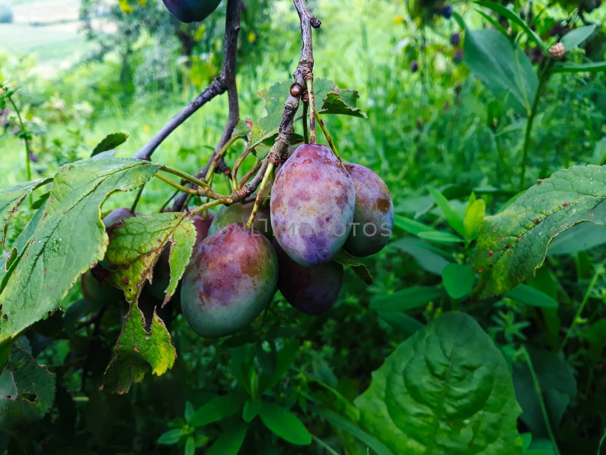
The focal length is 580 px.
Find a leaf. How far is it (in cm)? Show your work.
Pixel: (500, 65)
Edges: (453, 14), (533, 100)
Apparent span = √((533 − 453)² + (100 − 14)²) = 117 px
Real span ≈ 8.4 cm
Depth = focal length × real span / apparent span = 580 × 8.4 / 117 = 41.6 cm
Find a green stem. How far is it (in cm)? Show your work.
Pixel: (531, 120)
Edges: (519, 190), (550, 60)
Apparent span = √((550 − 519)² + (190 − 60)²) = 134 px
Real span ≈ 8.7 cm
Depth = focal length × real span / apparent span = 580 × 8.7 / 134 = 37.7 cm
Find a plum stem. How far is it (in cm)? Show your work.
Pixel: (260, 194)
Edges: (247, 229), (271, 162)
Apparent span = √((271 − 247)² + (229 − 162)²) = 71 px
Real span ≈ 2.7 cm
Depth = focal length × real span / apparent span = 580 × 2.7 / 71 = 22.1 cm
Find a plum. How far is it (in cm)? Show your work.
Pixel: (313, 206)
Edges: (310, 266), (315, 144)
Apparent span = √((315 − 310)² + (266 − 144)²) = 122 px
Real span ≈ 4.4 cm
Depth = focal length × real span / apparent span = 580 × 4.4 / 122 = 20.9 cm
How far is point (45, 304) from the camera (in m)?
0.201
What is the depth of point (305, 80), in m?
0.223
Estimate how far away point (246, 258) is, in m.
0.223
